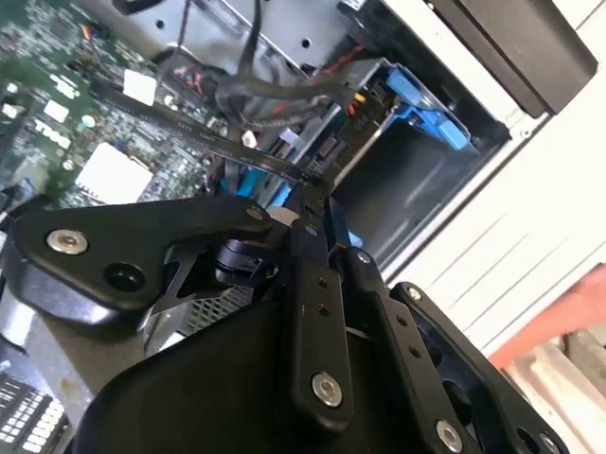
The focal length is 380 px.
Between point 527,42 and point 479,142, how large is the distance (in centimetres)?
4.6

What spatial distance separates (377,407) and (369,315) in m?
0.026

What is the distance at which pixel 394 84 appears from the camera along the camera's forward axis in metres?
0.163

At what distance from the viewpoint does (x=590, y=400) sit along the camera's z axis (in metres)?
0.584

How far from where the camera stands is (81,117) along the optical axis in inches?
11.21

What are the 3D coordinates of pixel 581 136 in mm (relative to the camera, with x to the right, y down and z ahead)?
(263, -85, 349)

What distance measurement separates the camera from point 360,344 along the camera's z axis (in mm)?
88

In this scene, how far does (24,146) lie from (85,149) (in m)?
0.045

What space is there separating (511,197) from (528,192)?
0.056 feet

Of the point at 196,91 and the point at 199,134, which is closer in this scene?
the point at 199,134

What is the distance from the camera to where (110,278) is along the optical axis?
0.070m

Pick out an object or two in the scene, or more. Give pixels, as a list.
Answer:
- thin dark wire (238, 147)

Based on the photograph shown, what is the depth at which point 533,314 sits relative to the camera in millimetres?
433

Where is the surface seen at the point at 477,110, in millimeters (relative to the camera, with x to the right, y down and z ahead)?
(79, -52, 167)

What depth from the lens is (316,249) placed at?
0.111 meters

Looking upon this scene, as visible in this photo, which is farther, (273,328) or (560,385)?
(560,385)

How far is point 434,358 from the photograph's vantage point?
105 millimetres
